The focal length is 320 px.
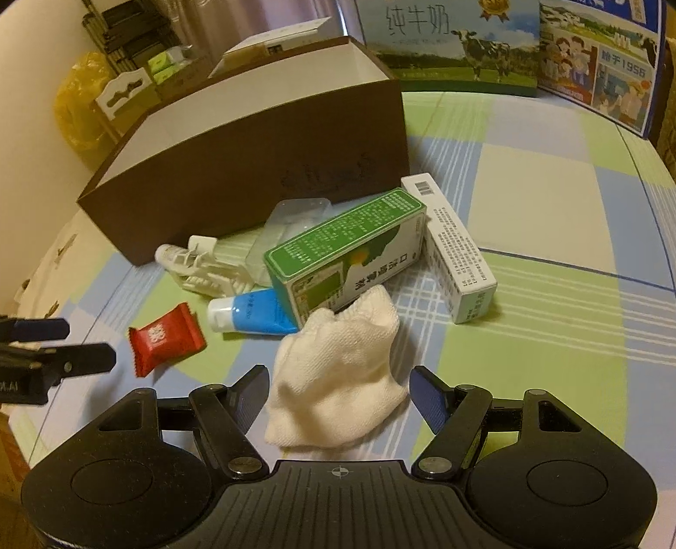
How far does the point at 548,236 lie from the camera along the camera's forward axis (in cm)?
24.4

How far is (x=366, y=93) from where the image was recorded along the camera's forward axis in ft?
0.77

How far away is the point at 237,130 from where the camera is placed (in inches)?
9.61

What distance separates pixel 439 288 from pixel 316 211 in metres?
0.13

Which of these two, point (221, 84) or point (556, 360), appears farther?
point (221, 84)

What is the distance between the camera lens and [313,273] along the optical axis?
192mm

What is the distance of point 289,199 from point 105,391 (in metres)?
0.27

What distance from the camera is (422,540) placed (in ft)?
0.12

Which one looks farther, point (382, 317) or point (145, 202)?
point (145, 202)

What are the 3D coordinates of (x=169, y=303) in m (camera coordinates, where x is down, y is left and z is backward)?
(0.027, 0.171, -0.296)

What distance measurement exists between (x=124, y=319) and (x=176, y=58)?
4.504ft

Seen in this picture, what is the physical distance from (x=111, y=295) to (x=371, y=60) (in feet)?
1.34

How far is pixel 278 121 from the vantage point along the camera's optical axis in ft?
0.80

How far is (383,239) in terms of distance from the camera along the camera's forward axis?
212 millimetres

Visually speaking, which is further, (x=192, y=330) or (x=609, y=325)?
(x=192, y=330)

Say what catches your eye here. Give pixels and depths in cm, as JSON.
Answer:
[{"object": "white sock", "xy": [336, 376], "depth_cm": 16.8}, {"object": "green carton", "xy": [341, 263], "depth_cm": 20.3}, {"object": "white carton", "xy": [457, 255], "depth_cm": 20.7}]

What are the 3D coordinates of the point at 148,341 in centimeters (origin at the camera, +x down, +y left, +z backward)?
(5.4, 16.0, -23.5)

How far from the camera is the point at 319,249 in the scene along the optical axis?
0.20 metres
